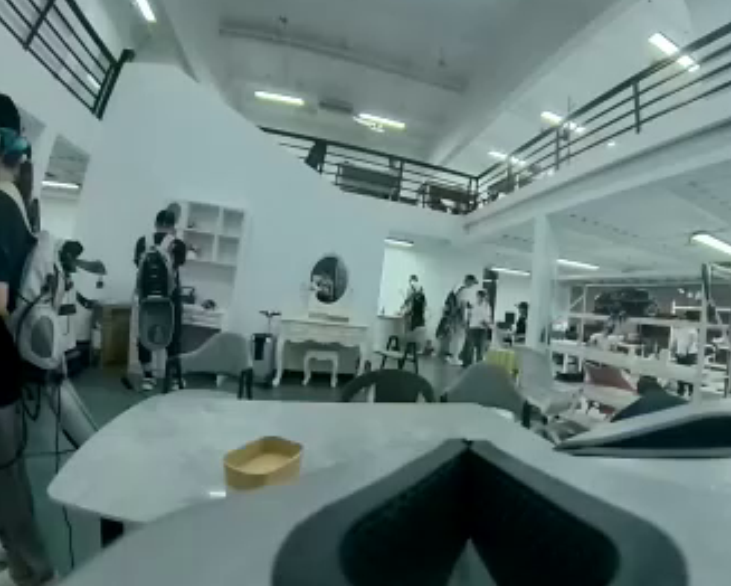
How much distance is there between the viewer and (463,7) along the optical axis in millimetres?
4106

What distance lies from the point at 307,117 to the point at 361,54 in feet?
8.370

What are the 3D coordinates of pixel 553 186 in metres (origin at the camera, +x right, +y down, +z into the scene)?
(2.021, -1.191, 3.204)

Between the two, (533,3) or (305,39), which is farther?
(305,39)

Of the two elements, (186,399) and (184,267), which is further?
(184,267)

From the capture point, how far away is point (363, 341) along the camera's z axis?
3.864 meters

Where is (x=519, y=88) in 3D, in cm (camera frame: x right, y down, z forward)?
(228.0, -329.3, 441.1)

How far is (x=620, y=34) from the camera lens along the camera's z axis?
3352 millimetres

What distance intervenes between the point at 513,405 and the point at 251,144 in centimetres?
384.7

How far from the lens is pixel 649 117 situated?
2202 millimetres

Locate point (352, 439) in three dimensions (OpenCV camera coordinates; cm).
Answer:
(-4.7, 38.6, 88.0)

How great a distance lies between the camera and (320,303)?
405.9 centimetres

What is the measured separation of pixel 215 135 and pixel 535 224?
4.101 metres

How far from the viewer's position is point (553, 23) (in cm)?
329.6

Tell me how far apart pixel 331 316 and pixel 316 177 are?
1667 millimetres

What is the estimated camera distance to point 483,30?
4411 millimetres

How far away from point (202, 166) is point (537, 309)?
417.1cm

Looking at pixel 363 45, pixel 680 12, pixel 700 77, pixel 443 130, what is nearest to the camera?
pixel 700 77

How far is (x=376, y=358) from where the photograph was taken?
4291 millimetres

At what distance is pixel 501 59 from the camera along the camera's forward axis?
4604 millimetres

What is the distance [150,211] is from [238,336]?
246.5 centimetres

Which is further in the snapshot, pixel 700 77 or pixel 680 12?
pixel 680 12

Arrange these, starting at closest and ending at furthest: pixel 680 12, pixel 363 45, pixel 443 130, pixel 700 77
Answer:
pixel 700 77, pixel 680 12, pixel 363 45, pixel 443 130
